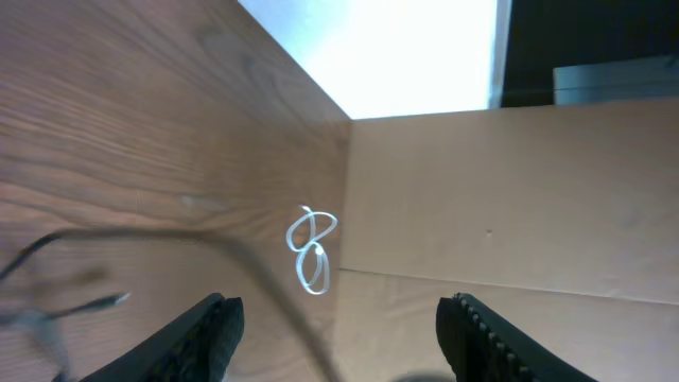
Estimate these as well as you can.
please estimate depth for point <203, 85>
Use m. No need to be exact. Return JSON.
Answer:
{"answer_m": 0.45}
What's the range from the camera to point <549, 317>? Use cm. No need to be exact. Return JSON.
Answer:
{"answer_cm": 72}
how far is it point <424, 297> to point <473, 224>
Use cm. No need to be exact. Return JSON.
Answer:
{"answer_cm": 21}
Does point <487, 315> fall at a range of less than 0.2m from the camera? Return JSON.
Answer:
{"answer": true}
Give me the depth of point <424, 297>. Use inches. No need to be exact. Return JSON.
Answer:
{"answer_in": 32}
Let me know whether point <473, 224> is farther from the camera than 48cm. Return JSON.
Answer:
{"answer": true}
